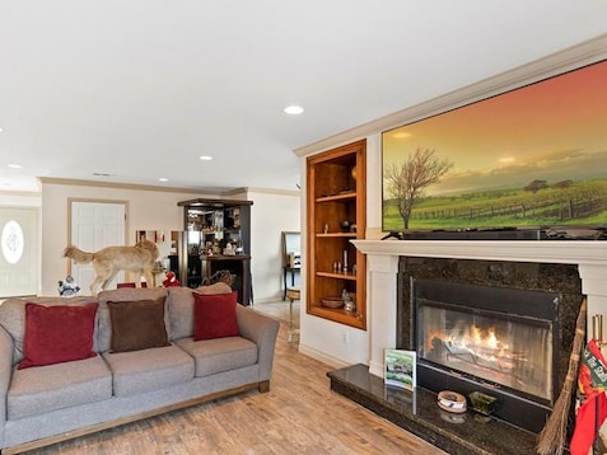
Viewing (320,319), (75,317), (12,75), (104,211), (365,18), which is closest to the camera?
(365,18)

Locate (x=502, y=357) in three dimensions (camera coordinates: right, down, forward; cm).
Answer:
(138, 92, 257)

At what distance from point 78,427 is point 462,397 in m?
2.68

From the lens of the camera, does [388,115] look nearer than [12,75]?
No

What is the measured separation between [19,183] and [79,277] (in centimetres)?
223

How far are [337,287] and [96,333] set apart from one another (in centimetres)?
261

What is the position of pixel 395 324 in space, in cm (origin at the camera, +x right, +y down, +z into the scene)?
(79, 86, 316)

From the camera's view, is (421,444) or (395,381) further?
(395,381)

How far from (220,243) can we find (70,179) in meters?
2.98

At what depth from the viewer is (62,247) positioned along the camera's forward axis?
6034 millimetres

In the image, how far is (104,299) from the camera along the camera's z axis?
2881 millimetres

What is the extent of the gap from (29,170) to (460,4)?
613cm

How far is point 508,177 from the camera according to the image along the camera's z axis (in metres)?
2.50

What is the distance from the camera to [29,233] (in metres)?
7.68

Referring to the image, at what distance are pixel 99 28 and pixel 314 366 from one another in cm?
344

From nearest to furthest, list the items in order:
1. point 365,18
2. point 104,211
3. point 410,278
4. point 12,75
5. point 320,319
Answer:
point 365,18 → point 12,75 → point 410,278 → point 320,319 → point 104,211

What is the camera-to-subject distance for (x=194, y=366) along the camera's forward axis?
8.79 ft

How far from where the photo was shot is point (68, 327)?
2504 mm

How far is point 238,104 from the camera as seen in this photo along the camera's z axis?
2775 mm

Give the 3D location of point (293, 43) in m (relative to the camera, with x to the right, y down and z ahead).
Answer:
(-0.06, -0.99, 1.93)

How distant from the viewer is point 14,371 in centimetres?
225

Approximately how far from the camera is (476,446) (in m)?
2.17

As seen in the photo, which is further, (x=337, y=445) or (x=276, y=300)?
(x=276, y=300)
